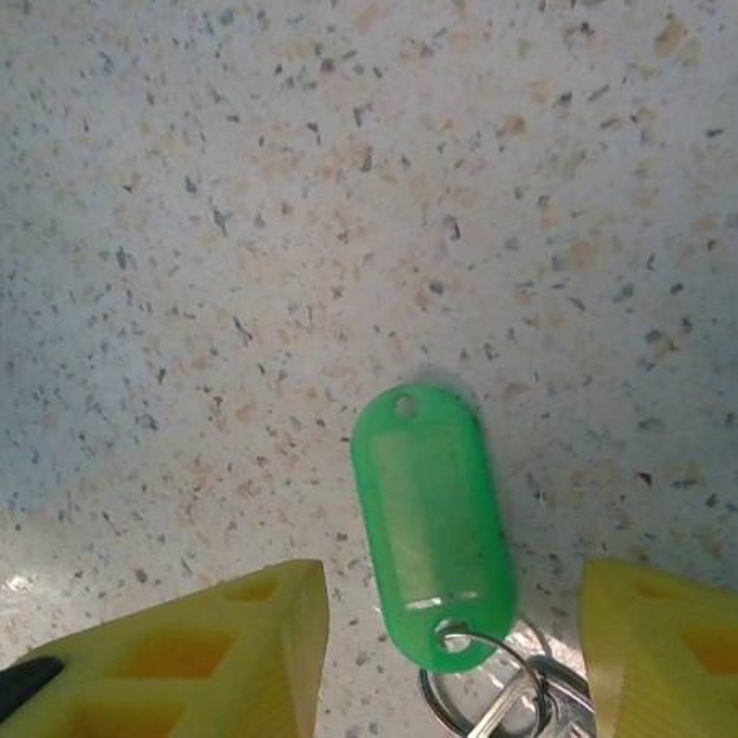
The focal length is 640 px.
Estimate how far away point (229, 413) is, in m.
0.133
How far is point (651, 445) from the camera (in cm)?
9.7
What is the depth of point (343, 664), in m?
0.123
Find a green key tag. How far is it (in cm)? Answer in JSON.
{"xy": [442, 564], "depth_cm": 10.5}
